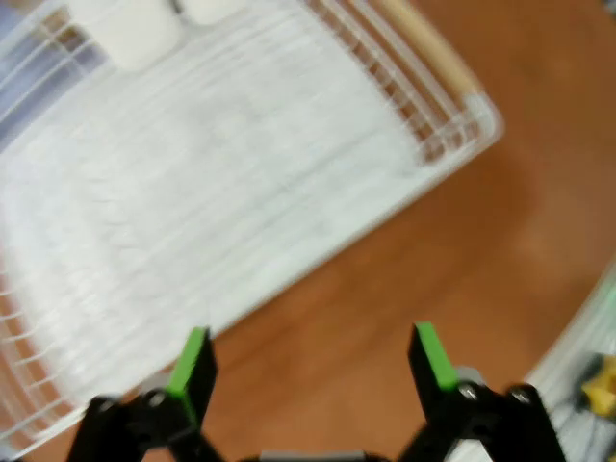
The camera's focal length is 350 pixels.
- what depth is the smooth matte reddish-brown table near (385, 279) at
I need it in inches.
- 12.6 in or so.
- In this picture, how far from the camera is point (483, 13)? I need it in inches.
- The depth is 14.1 in.
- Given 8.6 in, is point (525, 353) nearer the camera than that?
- No
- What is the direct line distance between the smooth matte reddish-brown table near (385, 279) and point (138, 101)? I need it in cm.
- Around 31.1 cm.
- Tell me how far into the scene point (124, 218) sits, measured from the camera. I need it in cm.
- 30.8 cm, roughly.
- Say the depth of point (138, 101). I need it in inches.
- It's 12.6 in away.
